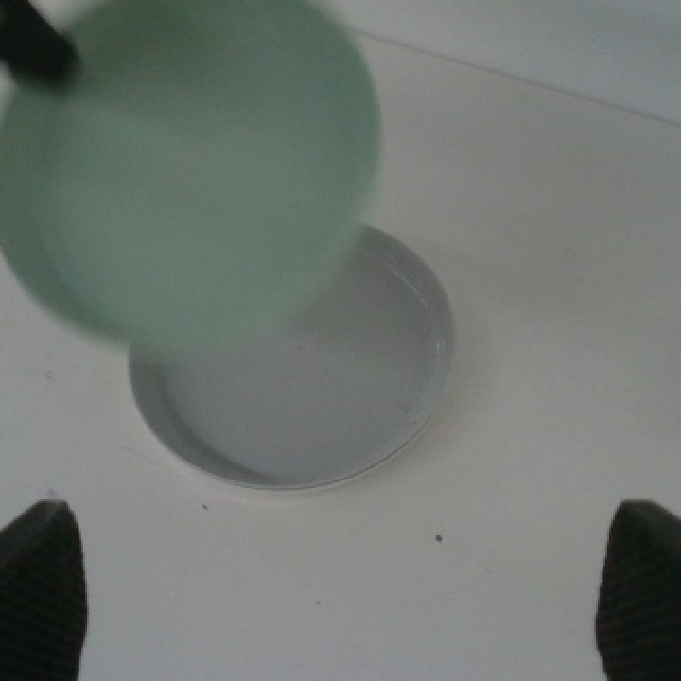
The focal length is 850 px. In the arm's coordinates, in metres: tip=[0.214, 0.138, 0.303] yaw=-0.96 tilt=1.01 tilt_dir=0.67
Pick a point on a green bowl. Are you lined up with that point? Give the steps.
Green bowl: pixel (182, 180)
Where the gripper would land if lowered straight down: below the picture
Error right in the picture ≈ -0.078 m
Error up in the picture ≈ 0.261 m
Picture right, in the arm's axes = (cos(yaw), sin(yaw)) = (cos(-0.96), sin(-0.96)) = (0.574, -0.819)
Picture up, in the arm's axes = (-sin(yaw), cos(yaw)) = (0.819, 0.574)
Move = error right · picture right + error up · picture up = -0.078 · (0.574, -0.819) + 0.261 · (0.819, 0.574) = (0.169, 0.214) m
Goal = tip + move = (0.214, 0.138) + (0.169, 0.214) = (0.383, 0.352) m
Distance to move = √(0.169² + 0.214²) = 0.273 m
Lined up (within 0.02 m)? 0.273 ≥ 0.02, so no
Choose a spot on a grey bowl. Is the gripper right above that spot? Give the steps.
Grey bowl: pixel (316, 396)
Where the gripper would land if lowered straight down: below the picture
Error right in the picture ≈ -0.024 m
Error up in the picture ≈ 0.217 m
Picture right, in the arm's axes = (cos(yaw), sin(yaw)) = (cos(-0.96), sin(-0.96)) = (0.574, -0.819)
Picture up, in the arm's axes = (-sin(yaw), cos(yaw)) = (0.819, 0.574)
Move = error right · picture right + error up · picture up = -0.024 · (0.574, -0.819) + 0.217 · (0.819, 0.574) = (0.164, 0.144) m
Goal = tip + move = (0.214, 0.138) + (0.164, 0.144) = (0.378, 0.282) m
Distance to move = √(0.164² + 0.144²) = 0.218 m
Lined up (within 0.02 m)? 0.218 ≥ 0.02, so no
